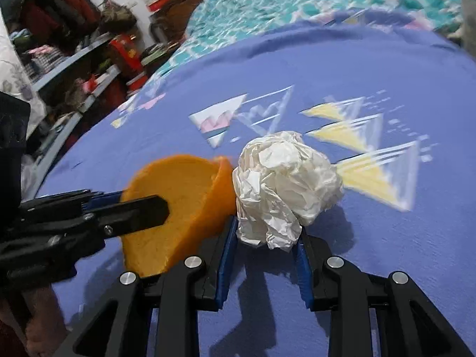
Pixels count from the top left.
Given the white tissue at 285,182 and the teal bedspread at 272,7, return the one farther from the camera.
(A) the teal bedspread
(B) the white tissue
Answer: A
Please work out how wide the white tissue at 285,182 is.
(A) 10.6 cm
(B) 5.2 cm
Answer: B
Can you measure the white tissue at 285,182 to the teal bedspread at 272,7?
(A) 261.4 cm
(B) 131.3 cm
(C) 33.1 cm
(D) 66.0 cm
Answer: B
